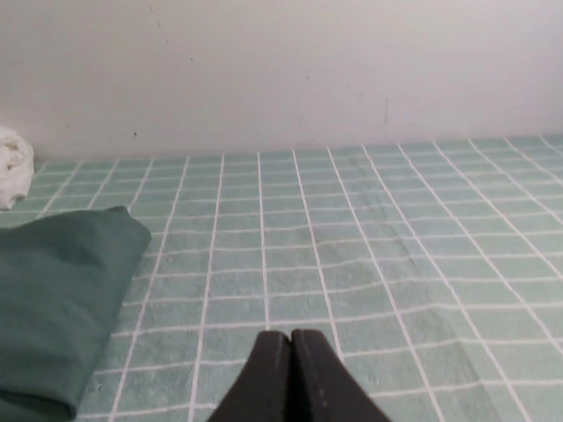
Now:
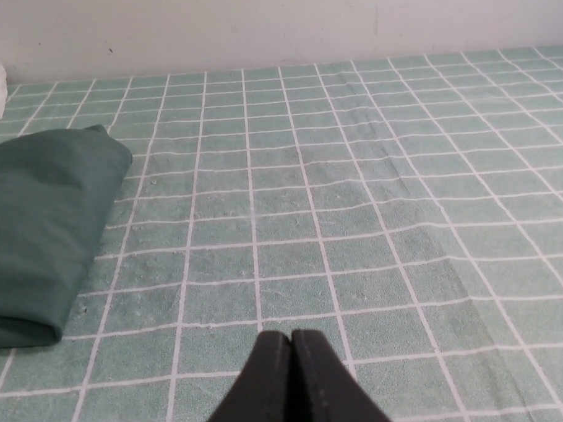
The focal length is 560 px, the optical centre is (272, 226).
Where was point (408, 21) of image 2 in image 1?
[416, 110]
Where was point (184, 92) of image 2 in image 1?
[202, 172]
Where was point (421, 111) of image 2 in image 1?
[430, 195]
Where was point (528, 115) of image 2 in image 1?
[534, 201]
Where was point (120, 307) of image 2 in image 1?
[134, 386]
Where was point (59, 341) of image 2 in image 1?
[73, 419]
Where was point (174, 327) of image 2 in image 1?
[186, 408]
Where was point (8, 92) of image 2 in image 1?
[34, 170]
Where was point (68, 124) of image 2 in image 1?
[91, 202]
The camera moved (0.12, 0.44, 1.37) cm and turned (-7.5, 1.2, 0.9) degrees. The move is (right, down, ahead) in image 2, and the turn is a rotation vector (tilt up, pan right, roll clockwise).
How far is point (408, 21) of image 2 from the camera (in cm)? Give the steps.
Match in image 1: (416, 110)
Lens distortion: small
With the camera's turn undone = (416, 110) rotated by (7.5, -1.2, -0.9) degrees = (406, 30)
Parallax in y = 30 - 21 = 9 px, too small to triangulate
Depth: about 73.2 cm
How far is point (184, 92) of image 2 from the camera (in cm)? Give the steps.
Match in image 1: (202, 172)
Lens distortion: small
With the camera's turn undone = (202, 172) rotated by (7.5, -1.2, -0.9) degrees = (187, 98)
Parallax in y = 98 - 92 = 6 px, too small to triangulate
Depth: about 68.4 cm
